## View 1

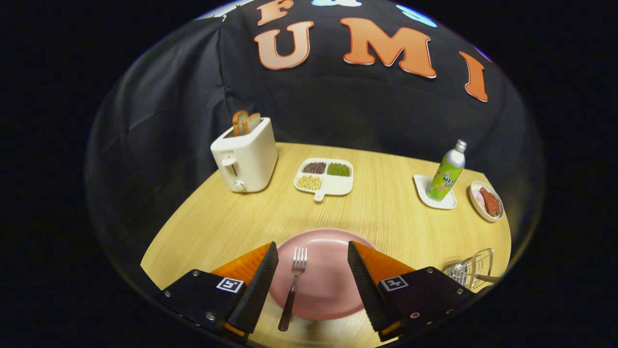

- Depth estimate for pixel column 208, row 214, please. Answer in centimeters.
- Approx. 34.4 cm.
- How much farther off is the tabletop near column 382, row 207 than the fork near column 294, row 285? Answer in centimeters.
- Approx. 14.9 cm.
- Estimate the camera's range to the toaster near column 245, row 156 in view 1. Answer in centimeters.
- Approx. 32.4 cm.
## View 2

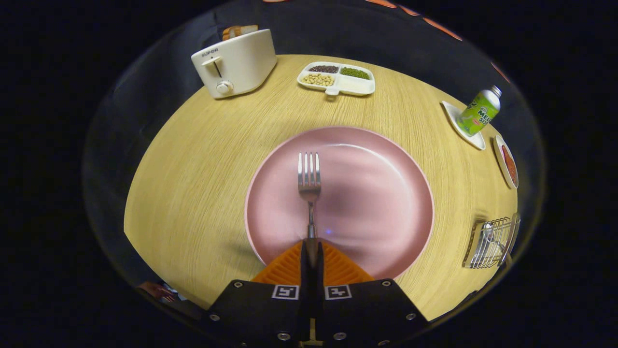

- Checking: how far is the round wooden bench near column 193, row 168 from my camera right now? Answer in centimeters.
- Approx. 19.9 cm.
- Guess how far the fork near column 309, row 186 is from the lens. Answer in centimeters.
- Approx. 17.7 cm.
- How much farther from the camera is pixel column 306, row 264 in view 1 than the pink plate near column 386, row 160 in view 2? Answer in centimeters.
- 5.5 cm.
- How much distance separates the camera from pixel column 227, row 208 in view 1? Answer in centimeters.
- Approx. 36.6 cm.
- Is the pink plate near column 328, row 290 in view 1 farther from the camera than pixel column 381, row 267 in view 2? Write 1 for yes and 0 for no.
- 1
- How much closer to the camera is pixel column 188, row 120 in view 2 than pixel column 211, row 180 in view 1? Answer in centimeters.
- 22.3 cm.
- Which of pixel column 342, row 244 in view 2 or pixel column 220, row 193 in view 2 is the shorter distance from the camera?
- Pixel column 342, row 244 in view 2.
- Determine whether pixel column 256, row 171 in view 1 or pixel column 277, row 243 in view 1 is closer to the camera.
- Pixel column 277, row 243 in view 1.
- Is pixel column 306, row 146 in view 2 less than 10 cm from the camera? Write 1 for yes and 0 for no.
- 0
